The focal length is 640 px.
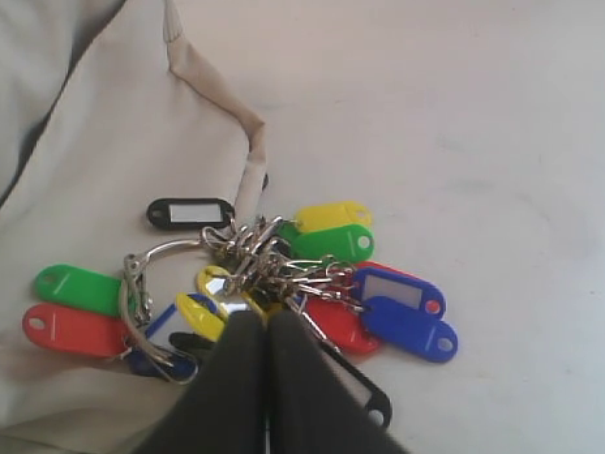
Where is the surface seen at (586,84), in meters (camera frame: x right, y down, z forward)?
(0.217, -0.110, 0.509)

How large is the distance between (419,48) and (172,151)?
0.907 ft

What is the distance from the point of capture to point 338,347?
31.8 cm

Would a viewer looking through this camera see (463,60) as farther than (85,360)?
Yes

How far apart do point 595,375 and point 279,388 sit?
0.847 feet

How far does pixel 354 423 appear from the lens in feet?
0.270

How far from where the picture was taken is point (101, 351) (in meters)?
0.276

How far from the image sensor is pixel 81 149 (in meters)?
0.320

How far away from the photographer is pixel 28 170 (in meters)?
0.249

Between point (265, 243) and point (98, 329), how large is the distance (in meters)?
0.102

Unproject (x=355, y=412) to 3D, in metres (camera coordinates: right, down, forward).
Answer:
(0.007, 0.024, 0.085)

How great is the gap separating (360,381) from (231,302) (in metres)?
0.071

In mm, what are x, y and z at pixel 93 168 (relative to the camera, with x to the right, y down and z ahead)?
(-112, -31, 338)

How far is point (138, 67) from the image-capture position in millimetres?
330

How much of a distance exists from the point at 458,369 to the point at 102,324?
0.165 metres

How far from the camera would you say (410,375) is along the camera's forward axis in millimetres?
308

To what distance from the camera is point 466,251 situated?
1.215 ft

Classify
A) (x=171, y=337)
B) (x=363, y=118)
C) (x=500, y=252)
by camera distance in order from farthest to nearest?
(x=363, y=118), (x=500, y=252), (x=171, y=337)

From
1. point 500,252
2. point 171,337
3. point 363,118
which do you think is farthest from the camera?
point 363,118

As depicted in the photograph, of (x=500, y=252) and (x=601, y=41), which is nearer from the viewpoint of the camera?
(x=500, y=252)

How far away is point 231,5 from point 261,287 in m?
0.420

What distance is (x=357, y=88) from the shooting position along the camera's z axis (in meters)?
0.515

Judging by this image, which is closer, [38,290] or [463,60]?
[38,290]
